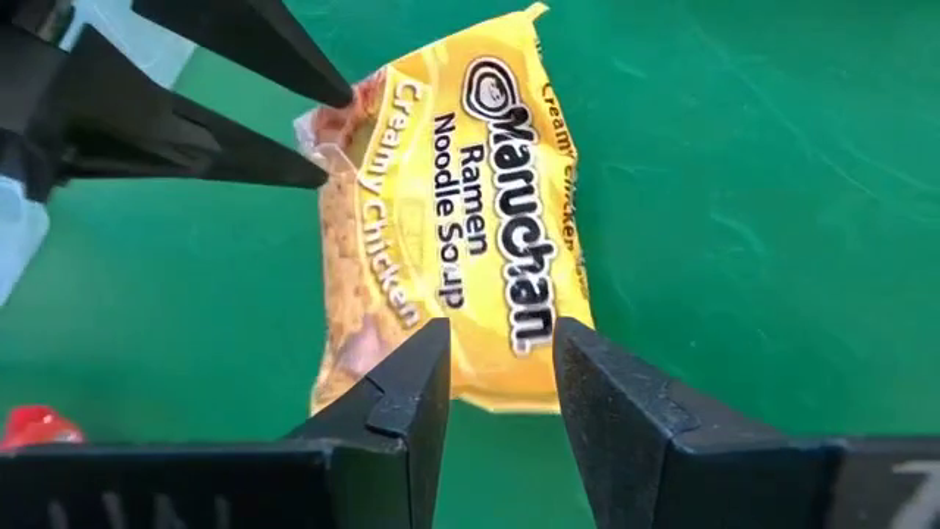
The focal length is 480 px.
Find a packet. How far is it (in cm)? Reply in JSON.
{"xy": [445, 153], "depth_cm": 16.1}
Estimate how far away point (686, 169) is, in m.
0.17
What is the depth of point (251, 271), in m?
0.25
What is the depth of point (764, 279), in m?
0.15
